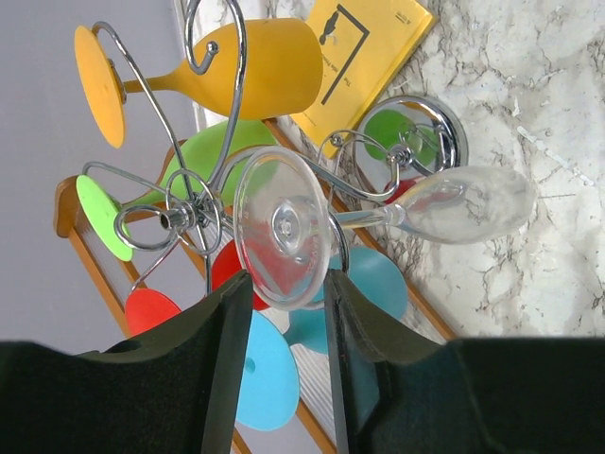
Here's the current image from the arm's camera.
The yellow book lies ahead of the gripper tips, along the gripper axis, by 385mm.
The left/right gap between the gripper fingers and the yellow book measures 87mm to the right.
